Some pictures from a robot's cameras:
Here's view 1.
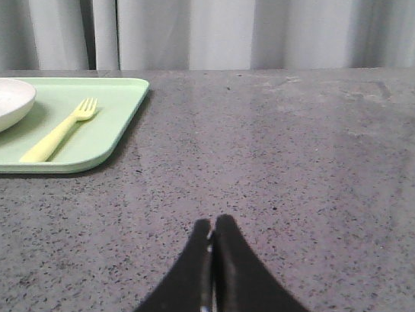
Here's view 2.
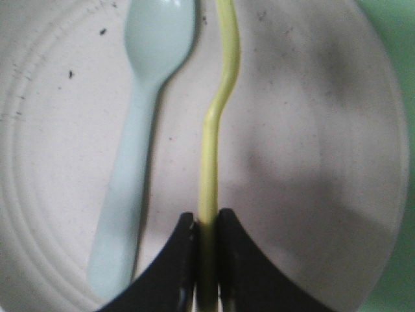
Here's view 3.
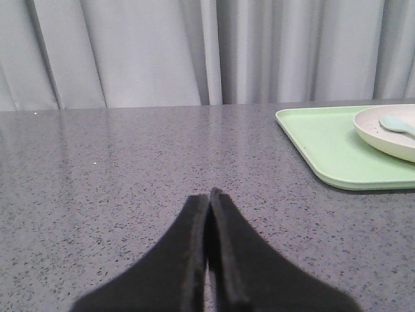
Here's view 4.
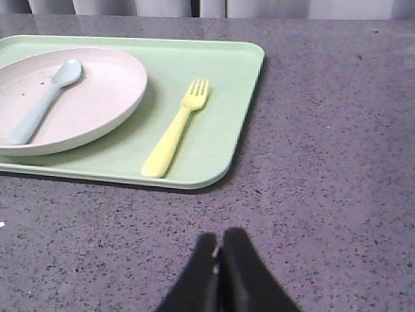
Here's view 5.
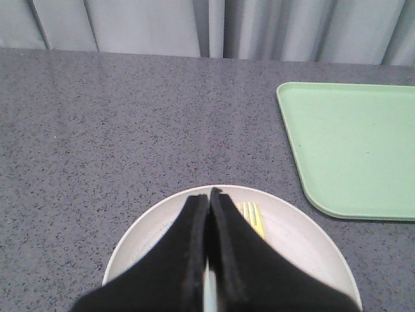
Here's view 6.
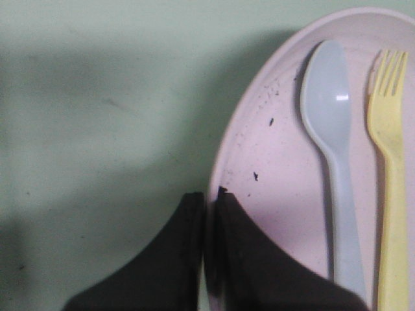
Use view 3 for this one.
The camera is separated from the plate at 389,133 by 43.9 cm.
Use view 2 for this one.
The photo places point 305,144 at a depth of 14.2 cm.
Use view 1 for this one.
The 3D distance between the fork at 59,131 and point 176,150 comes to 12.3 cm.
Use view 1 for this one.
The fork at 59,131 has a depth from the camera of 38.5 cm.
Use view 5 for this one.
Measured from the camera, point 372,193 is 35.7 cm away.
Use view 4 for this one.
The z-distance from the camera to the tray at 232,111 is 47.8 cm.
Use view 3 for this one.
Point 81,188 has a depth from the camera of 33.9 cm.
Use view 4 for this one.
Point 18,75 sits 55.2 cm from the camera.
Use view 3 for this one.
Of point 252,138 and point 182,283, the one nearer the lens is point 182,283.
